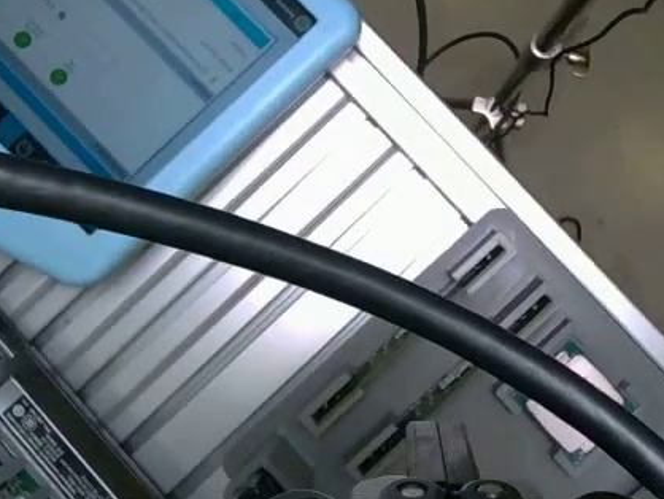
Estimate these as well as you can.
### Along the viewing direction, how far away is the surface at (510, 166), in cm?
Close to 119.2cm.

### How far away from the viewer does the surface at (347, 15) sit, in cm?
The surface at (347, 15) sits about 32.7cm away.

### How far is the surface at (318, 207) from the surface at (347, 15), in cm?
I get 10.9cm.

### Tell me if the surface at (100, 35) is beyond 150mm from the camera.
yes

